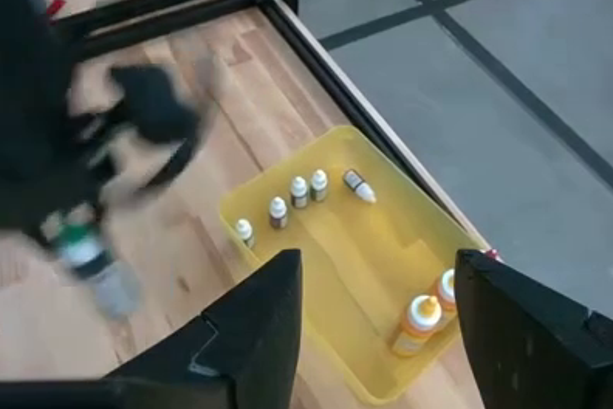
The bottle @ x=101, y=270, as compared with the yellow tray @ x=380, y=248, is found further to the left in the image.
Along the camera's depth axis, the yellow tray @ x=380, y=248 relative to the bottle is farther.
